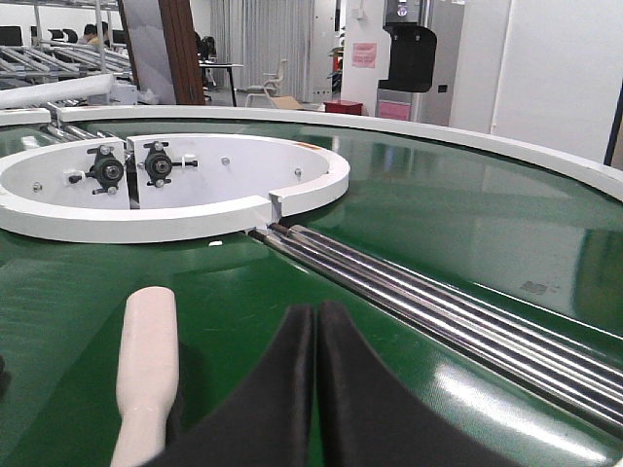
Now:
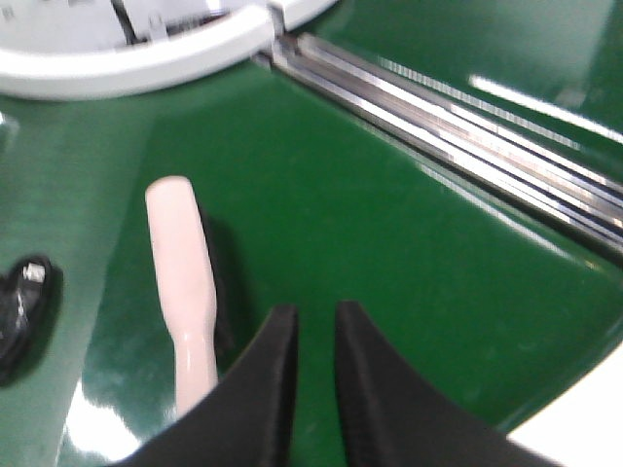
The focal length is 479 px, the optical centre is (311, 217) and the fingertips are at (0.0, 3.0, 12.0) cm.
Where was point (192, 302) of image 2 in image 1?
[152, 379]
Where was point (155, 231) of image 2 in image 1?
[128, 324]
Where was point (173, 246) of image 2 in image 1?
[144, 336]
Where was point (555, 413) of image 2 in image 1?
out of view
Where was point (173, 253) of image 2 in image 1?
[143, 342]
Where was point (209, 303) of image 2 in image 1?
[170, 385]
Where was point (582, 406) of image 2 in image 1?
out of view
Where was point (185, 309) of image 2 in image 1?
[142, 385]
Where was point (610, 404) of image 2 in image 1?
out of view
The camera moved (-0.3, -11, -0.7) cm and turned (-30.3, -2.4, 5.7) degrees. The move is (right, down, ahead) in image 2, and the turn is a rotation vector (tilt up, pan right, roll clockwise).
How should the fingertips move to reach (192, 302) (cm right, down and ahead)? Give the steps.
In image 1: (152, 379)
Lens distortion: small
Corrected for the turn = (152, 379) rotated by (30.3, 2.4, -5.7) degrees = (184, 132)
Shift in y = 132 − 302 = -170 px
Pixels from centre = 132 − 217 = -85 px
Depth = (focal length × move down − pixels from centre × move ahead) ÷ shift = (479 × (-11) − (-85) × (-0.7)) ÷ (-170) = (-5269 − 59.5) ÷ (-170) = -5328.5 ÷ (-170) = 31.3 cm
Right of the camera = (x − centre x) × depth ÷ focal length = (192 − 311) × 31.3 ÷ 479 = -7.8 cm
Down from the camera = (y − centre y) × depth ÷ focal length = (302 − 217) × 31.3 ÷ 479 = 5.6 cm
From the fingertips = (right, down, depth) − fingertips = (-7.8, 5.6, 31.3) − (0.0, 3.0, 12.0) = (-7.8, 2.6, 19.3) cm
Is that point where the fingertips would close? no
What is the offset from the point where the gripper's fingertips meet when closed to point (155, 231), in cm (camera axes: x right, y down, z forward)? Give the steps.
In image 1: (128, 324)
Lens distortion: small
Corrected for the turn = (128, 324) rotated by (30.3, 2.4, -5.7) degrees = (147, 82)
Shift in y = 82 − 231 = -149 px
Pixels from centre = 82 − 217 = -135 px
Depth = (focal length × move down − pixels from centre × move ahead) ÷ shift = (479 × (-11) − (-135) × (-0.7)) ÷ (-149) = (-5269 − 94.5) ÷ (-149) = -5363.5 ÷ (-149) = 36.0 cm
Right of the camera = (x − centre x) × depth ÷ focal length = (155 − 311) × 36.0 ÷ 479 = -11.7 cm
Down from the camera = (y − centre y) × depth ÷ focal length = (231 − 217) × 36.0 ÷ 479 = 1.1 cm
From the fingertips = (right, down, depth) − fingertips = (-11.7, 1.1, 36.0) − (0.0, 3.0, 12.0) = (-11.7, -1.9, 24.0) cm
Is that point where the fingertips would close? no
